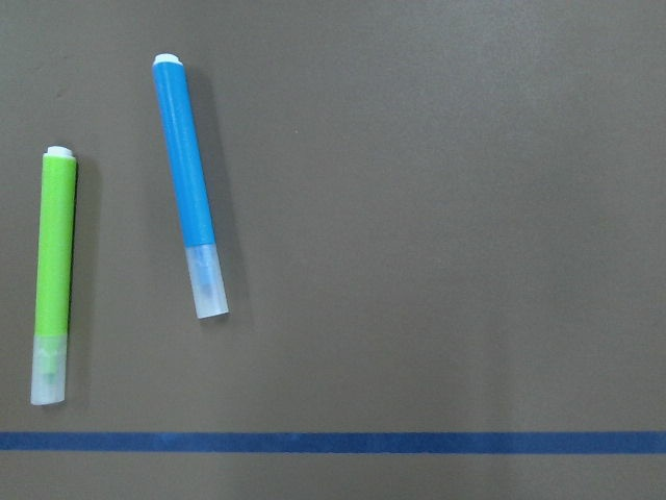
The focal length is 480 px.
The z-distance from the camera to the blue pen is 23.4 centimetres.
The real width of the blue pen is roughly 1.4 centimetres.
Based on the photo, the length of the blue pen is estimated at 13.0 centimetres.
